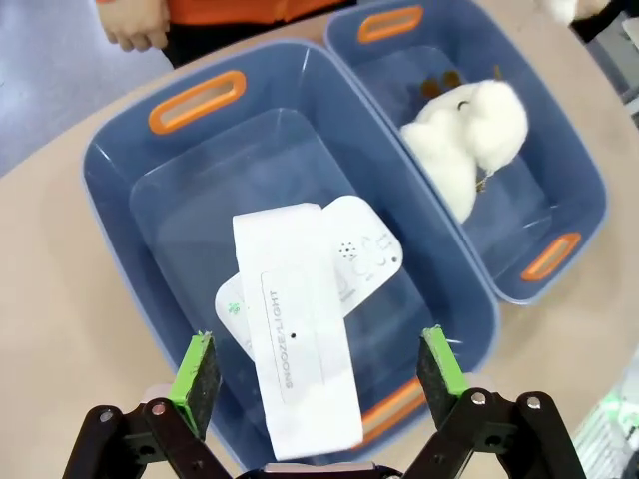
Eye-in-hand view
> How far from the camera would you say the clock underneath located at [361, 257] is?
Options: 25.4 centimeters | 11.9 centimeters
25.4 centimeters
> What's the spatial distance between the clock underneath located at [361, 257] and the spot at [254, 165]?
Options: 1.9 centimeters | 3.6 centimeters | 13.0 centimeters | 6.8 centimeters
13.0 centimeters
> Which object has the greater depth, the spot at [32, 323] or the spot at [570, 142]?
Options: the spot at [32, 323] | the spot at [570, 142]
the spot at [570, 142]
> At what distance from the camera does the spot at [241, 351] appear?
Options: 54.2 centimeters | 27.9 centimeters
27.9 centimeters
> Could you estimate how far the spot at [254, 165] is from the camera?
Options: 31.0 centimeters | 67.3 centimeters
31.0 centimeters
